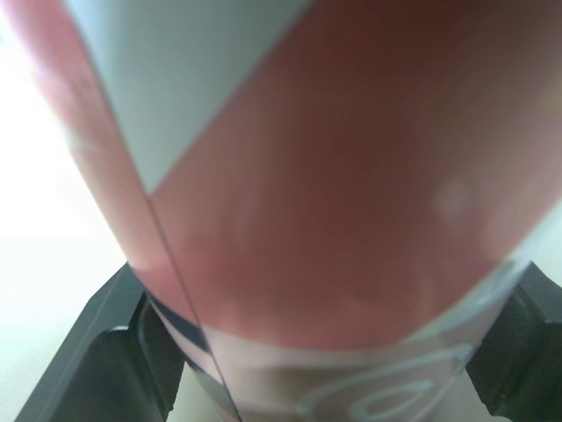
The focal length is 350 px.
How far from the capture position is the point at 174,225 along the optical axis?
0.052 m

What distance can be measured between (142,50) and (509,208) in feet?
0.183

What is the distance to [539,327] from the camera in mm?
57

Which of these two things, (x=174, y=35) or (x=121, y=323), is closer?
(x=174, y=35)

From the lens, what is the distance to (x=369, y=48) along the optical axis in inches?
1.50

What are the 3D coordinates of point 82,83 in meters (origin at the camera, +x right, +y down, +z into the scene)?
(-0.027, -0.017, 0.047)

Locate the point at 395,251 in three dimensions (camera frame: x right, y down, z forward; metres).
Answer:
(0.016, 0.006, 0.050)

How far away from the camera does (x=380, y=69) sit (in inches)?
1.54

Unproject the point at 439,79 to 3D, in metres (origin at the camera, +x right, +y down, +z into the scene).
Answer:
(0.018, -0.015, 0.040)

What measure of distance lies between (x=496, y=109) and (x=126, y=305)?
0.065 m

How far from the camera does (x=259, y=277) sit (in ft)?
0.172

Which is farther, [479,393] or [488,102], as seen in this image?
[479,393]

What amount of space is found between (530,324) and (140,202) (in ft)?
0.224

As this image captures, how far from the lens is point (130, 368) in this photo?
0.062 metres

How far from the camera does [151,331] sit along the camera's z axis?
63mm

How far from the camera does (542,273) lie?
0.063 meters

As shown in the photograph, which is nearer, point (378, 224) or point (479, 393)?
point (378, 224)

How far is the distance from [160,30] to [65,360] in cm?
5.3

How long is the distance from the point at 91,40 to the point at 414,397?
7.8 centimetres

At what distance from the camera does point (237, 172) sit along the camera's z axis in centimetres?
4.5
